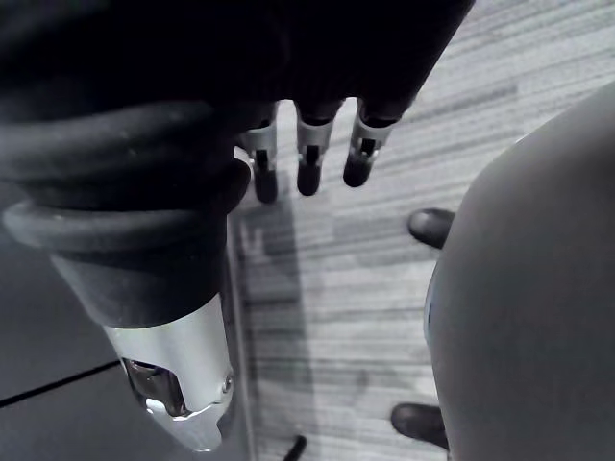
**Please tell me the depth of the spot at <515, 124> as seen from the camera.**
48.5 cm

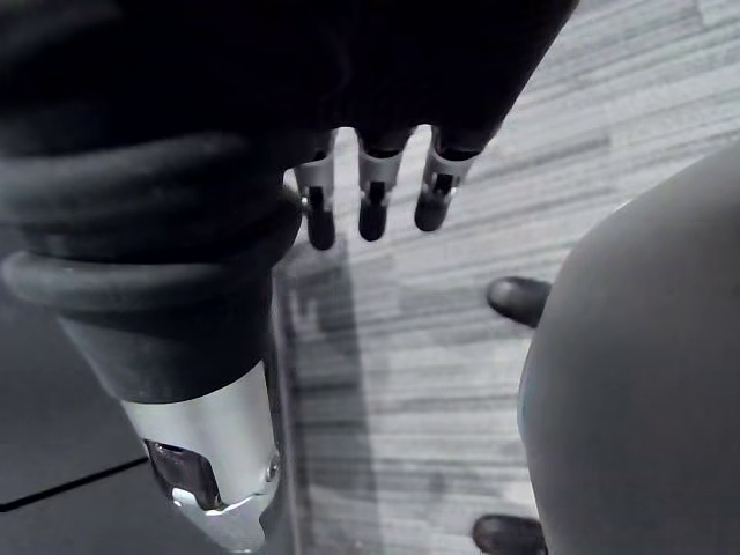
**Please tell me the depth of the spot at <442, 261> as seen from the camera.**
61.2 cm

